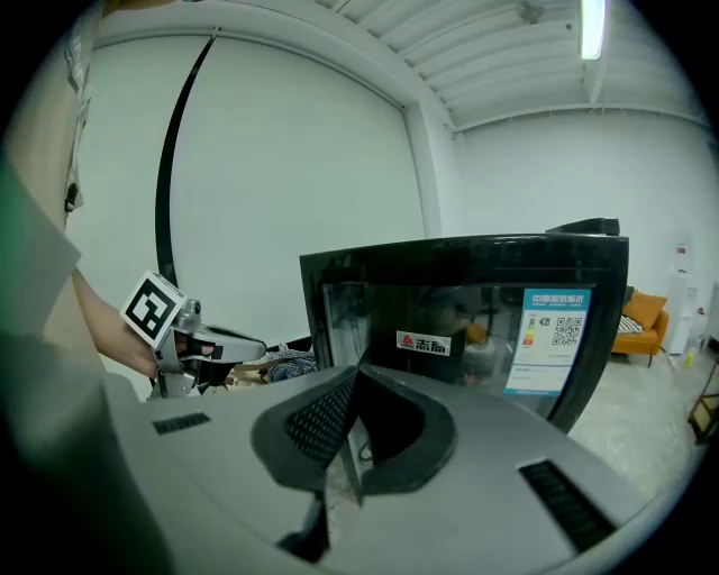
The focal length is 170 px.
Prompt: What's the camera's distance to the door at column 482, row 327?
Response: 5.1 inches

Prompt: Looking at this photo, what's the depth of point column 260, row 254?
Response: 27.7 inches

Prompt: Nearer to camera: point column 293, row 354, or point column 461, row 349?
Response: point column 461, row 349

